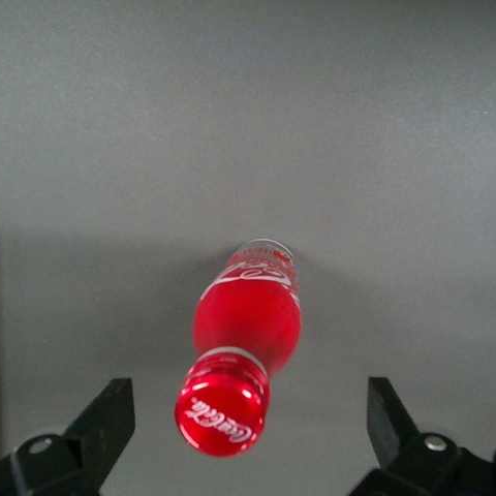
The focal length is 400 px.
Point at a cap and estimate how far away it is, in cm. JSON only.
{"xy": [221, 405], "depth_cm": 12.3}
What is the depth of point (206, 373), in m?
0.125
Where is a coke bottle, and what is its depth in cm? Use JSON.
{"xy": [247, 320], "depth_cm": 16.0}
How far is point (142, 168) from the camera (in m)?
0.285
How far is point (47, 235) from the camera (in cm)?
29.4
